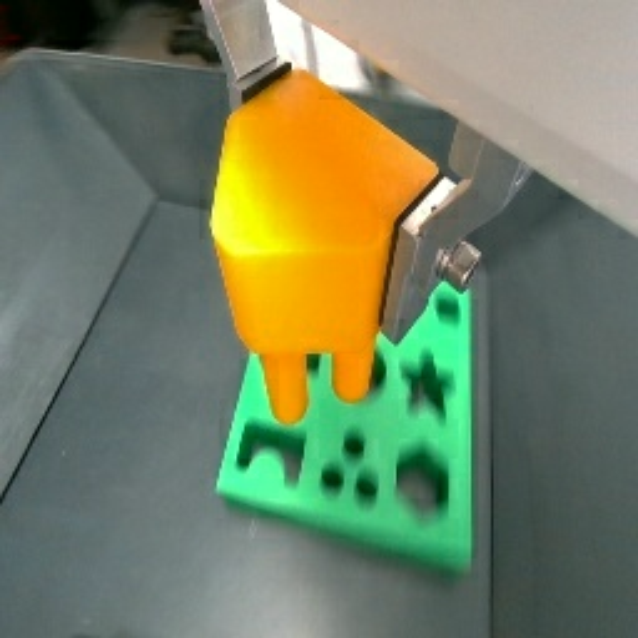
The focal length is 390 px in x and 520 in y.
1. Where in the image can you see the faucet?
No faucet visible
